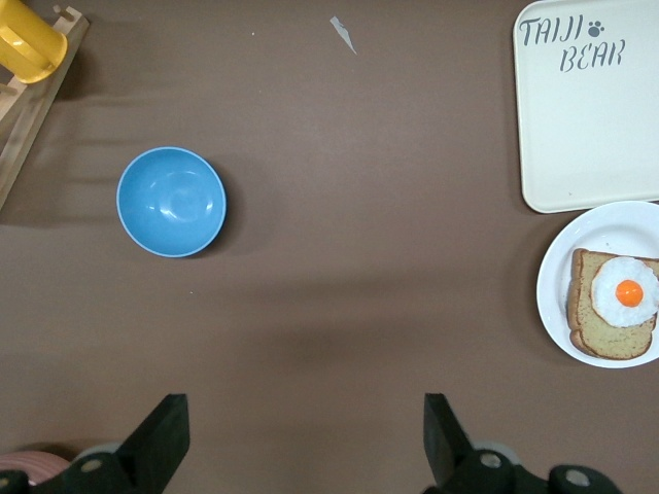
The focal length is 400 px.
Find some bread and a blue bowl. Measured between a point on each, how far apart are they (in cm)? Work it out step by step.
Bread: at (600, 340), depth ~ 51.4 cm
Blue bowl: at (170, 192), depth ~ 52.0 cm
Offset in the image plane ~ 59.2 cm
Depth offset = 52.0 - 51.4 = 0.6 cm
Straight-line distance = sqrt(offset in the image plane**2 + depth offset**2) = sqrt(59.2**2 + 0.6**2) = 59.2 cm
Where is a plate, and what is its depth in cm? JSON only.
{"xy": [623, 226], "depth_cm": 51.4}
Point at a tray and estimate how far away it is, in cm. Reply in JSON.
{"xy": [587, 56], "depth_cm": 50.3}
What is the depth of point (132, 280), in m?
0.549
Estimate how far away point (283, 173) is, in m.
0.528
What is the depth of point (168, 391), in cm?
56.8
